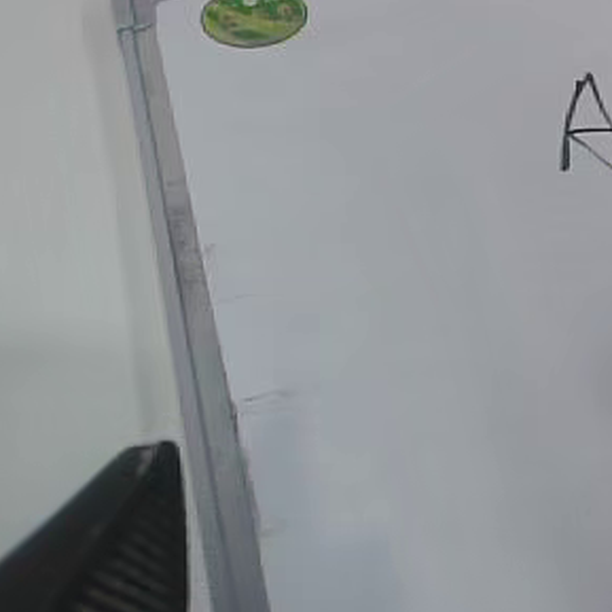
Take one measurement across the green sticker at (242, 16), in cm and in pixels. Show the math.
Real span ≈ 5.5 cm
Endpoints: (202, 16), (306, 16)
Apparent span = 306 - 202 = 104 px
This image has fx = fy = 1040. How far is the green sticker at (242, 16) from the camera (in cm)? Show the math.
Distance from the camera = focal length × real span / apparent span = 1040 × 5.5 / 104 = 55.0 cm
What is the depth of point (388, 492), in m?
0.359
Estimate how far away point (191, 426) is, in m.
0.381
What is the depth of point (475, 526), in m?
0.349
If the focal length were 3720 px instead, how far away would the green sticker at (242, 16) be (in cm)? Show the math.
Distance from the camera = focal length × real span / apparent span = 3720 × 5.5 / 104 = 196.7 cm
